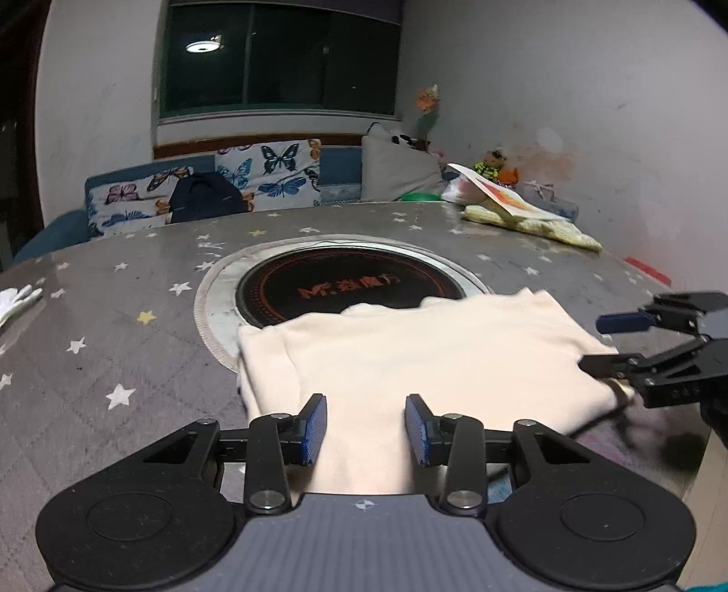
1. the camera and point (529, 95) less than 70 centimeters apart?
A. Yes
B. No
B.
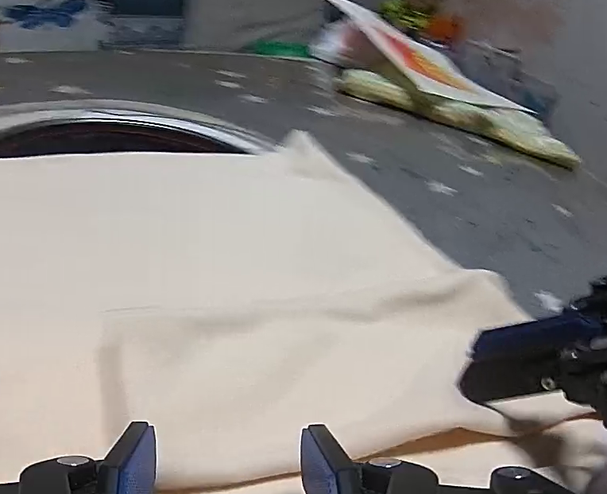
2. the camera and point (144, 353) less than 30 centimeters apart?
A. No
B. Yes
B.
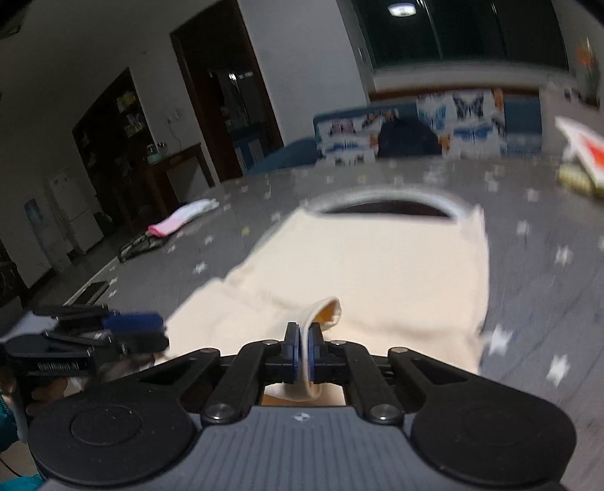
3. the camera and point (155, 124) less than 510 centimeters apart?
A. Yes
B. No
A.
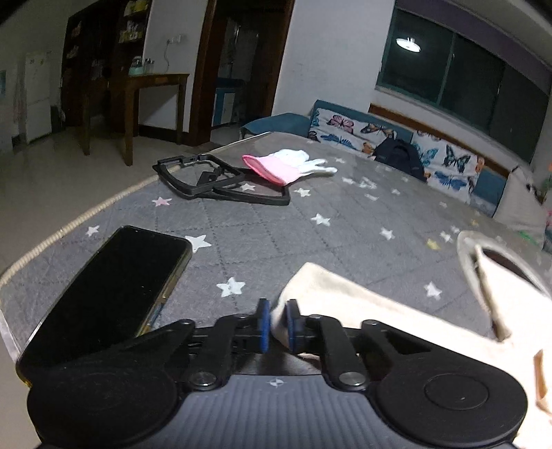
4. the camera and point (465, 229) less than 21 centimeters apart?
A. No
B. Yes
A.
